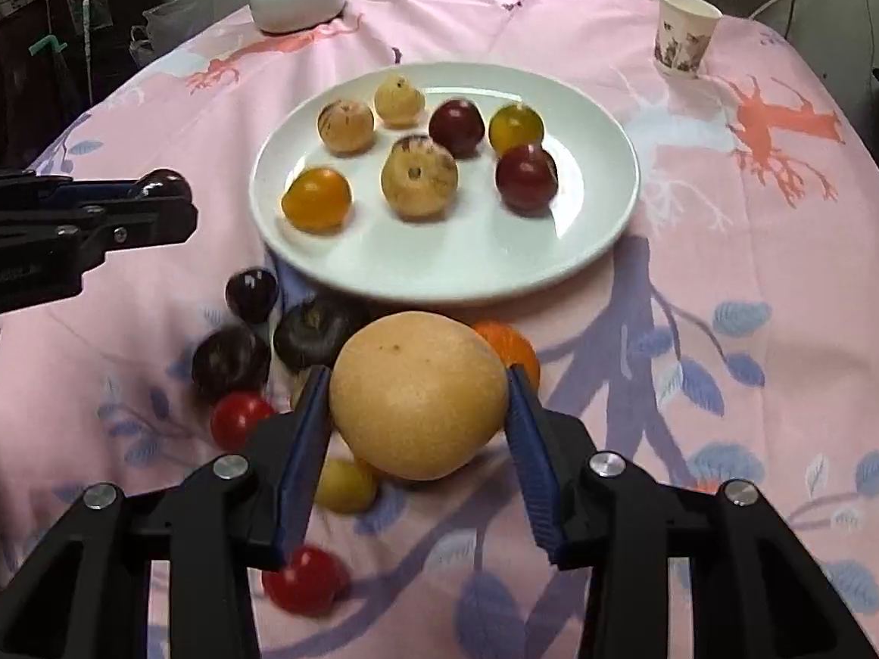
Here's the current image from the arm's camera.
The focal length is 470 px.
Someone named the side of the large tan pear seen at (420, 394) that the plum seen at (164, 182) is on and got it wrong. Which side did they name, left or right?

Right.

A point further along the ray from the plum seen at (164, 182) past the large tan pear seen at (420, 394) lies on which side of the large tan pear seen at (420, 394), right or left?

Right.

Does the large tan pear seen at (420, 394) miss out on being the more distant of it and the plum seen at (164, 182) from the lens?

Yes.

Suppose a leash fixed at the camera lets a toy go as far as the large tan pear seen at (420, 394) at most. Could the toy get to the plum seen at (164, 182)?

No.

